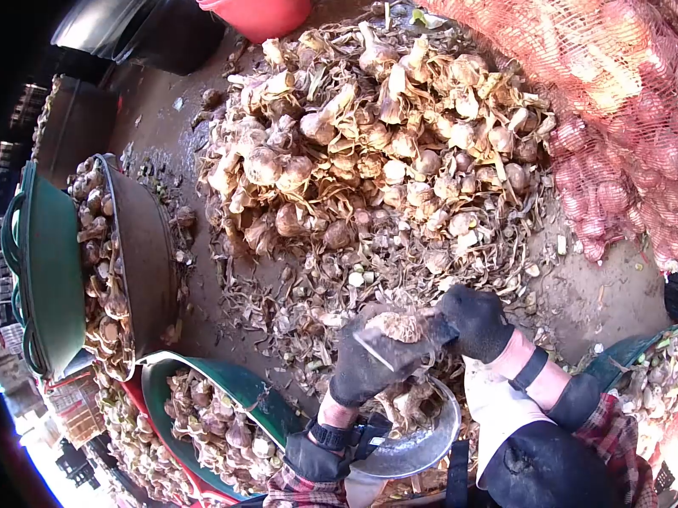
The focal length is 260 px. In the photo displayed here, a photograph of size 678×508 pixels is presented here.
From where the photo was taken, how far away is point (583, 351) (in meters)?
0.36

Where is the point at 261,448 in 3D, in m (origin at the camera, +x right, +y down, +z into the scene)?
(-0.189, 0.417, 0.433)

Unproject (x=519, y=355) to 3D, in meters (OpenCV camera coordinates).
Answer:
(0.214, 0.124, 0.241)

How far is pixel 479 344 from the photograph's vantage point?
25.0 cm

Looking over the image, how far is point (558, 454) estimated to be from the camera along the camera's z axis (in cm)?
10.8

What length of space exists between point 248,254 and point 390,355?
1.429 ft

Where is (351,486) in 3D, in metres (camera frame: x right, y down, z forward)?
(0.002, 0.459, 0.363)

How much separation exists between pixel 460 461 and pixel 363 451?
0.524 ft

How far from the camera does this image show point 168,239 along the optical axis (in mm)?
598

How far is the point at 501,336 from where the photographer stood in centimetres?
25.6

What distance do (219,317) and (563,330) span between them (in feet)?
2.67

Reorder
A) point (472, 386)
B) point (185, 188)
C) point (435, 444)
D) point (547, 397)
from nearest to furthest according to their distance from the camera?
point (547, 397), point (472, 386), point (435, 444), point (185, 188)

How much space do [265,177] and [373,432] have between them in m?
0.35

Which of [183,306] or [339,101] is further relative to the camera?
[183,306]

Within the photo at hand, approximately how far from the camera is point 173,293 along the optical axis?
61.3 cm

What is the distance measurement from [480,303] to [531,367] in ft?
0.37

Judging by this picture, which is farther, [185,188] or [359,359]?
[185,188]

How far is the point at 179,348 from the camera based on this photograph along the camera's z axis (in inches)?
26.49

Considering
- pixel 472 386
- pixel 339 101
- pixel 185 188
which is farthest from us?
pixel 185 188

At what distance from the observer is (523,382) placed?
22.2cm

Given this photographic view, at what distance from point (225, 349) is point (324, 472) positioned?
46.8cm

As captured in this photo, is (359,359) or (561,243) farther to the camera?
(561,243)

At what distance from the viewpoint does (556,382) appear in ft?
0.66
